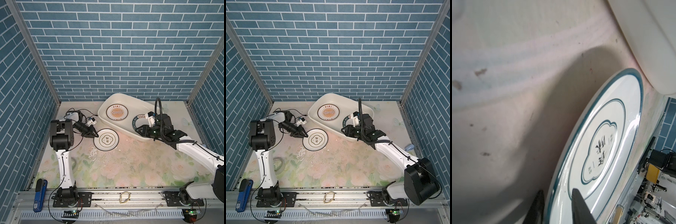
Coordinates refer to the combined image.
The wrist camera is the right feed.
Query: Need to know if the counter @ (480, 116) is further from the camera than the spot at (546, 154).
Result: no
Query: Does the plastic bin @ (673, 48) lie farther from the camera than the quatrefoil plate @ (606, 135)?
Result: no
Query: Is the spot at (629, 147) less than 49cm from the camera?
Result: yes
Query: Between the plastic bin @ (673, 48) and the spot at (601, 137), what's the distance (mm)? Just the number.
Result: 82
